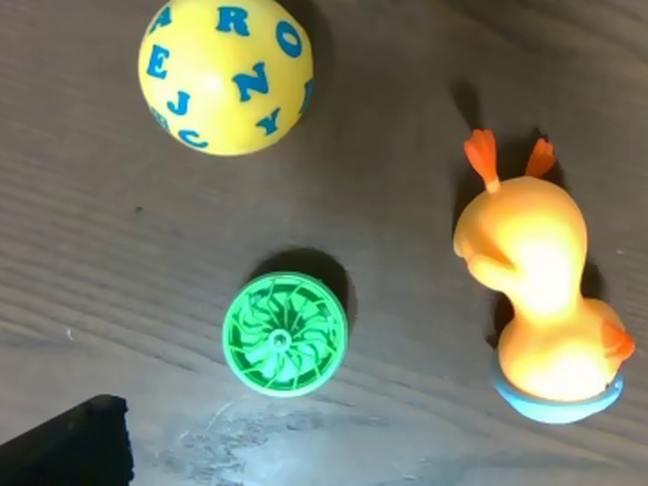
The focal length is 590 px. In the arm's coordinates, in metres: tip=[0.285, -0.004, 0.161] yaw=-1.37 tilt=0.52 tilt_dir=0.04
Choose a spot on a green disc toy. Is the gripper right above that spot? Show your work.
Green disc toy: at (285, 321)
Where the gripper would land: (361, 315)
Gap right in the image ~ -0.032 m
Gap up in the image ~ 0.000 m
Image right, in the arm's axes = (cos(yaw), sin(yaw)) = (cos(-1.37), sin(-1.37)) = (0.199, -0.980)
Image up, in the arm's axes = (-sin(yaw), cos(yaw)) = (0.980, 0.199)
Move = gap right * image right + gap up * image up = -0.032 * (0.199, -0.980) + 0.000 * (0.980, 0.199) = (-0.006, 0.031) m
Target = tip + move = (0.285, -0.004) + (-0.006, 0.031) = (0.279, 0.027) m
Distance to move = sqrt((-0.006)**2 + 0.031**2) = 0.032 m
Lined up (within 0.02 m)? 0.032 >= 0.02, so no
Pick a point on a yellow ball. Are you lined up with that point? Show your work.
Yellow ball: at (225, 49)
Where the gripper would land: (361, 315)
Gap right in the image ~ -0.050 m
Gap up in the image ~ 0.099 m
Image right, in the arm's axes = (cos(yaw), sin(yaw)) = (cos(-1.37), sin(-1.37)) = (0.199, -0.980)
Image up, in the arm's axes = (-sin(yaw), cos(yaw)) = (0.980, 0.199)
Move = gap right * image right + gap up * image up = -0.050 * (0.199, -0.980) + 0.099 * (0.980, 0.199) = (0.087, 0.069) m
Target = tip + move = (0.285, -0.004) + (0.087, 0.069) = (0.372, 0.065) m
Distance to move = sqrt(0.087**2 + 0.069**2) = 0.111 m
Lined up (within 0.02 m)? 0.111 >= 0.02, so no
